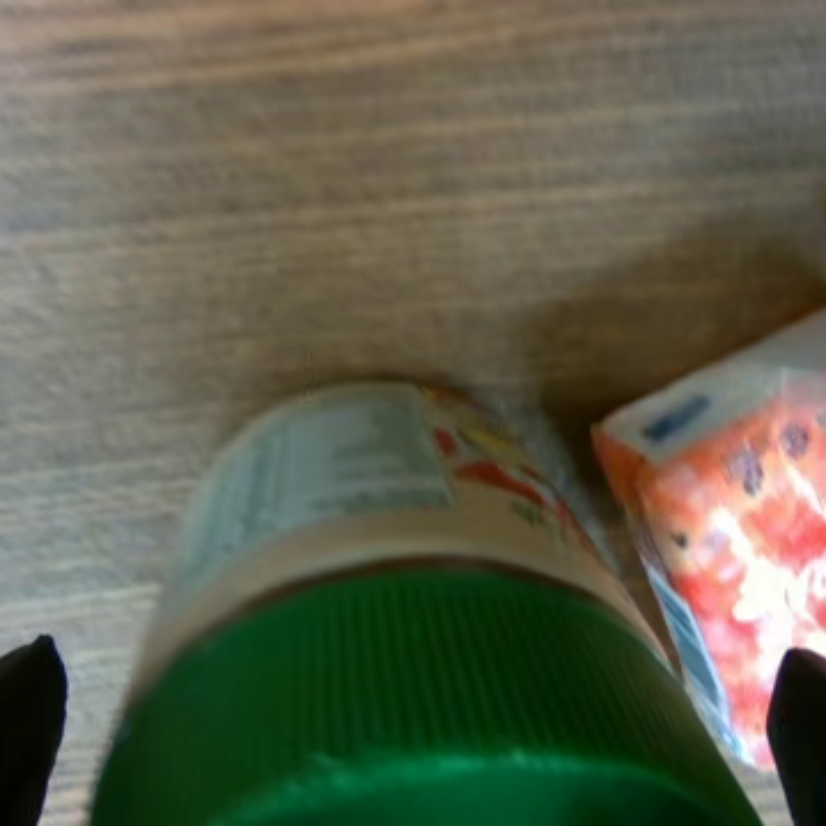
Query: If a hand at the photo's centre retreats from the red snack packet near 795,466, does it go left or right?
Result: left
Query: Which of the image's two halves, left or right, should you print if you want the red snack packet near 795,466 in the print?
Result: right
